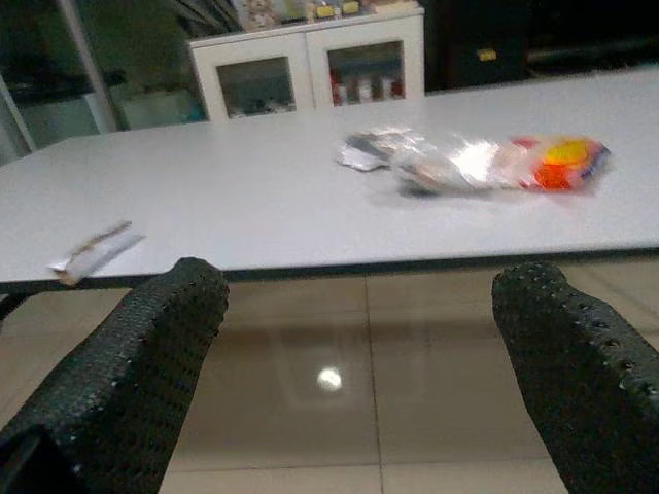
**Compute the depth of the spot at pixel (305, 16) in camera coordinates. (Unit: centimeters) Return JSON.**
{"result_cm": 154}

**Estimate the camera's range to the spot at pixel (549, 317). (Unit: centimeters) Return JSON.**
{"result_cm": 8}

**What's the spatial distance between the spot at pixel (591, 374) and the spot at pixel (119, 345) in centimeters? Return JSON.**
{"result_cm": 8}

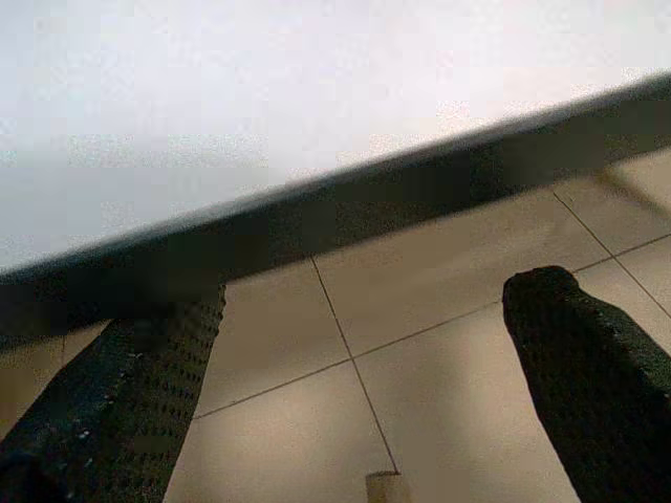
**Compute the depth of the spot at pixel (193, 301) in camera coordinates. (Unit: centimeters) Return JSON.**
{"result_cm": 8}

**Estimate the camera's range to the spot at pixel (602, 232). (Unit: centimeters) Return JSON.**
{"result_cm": 88}

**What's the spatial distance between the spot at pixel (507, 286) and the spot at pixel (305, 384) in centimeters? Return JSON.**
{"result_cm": 74}

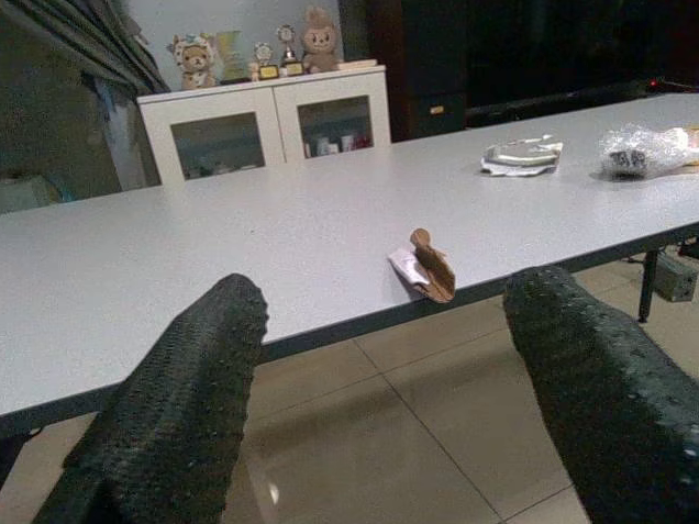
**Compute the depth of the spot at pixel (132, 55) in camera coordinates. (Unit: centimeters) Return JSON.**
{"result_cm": 144}

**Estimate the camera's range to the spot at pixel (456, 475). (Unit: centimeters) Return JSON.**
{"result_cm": 105}

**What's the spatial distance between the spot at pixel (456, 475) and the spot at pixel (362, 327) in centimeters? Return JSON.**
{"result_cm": 88}

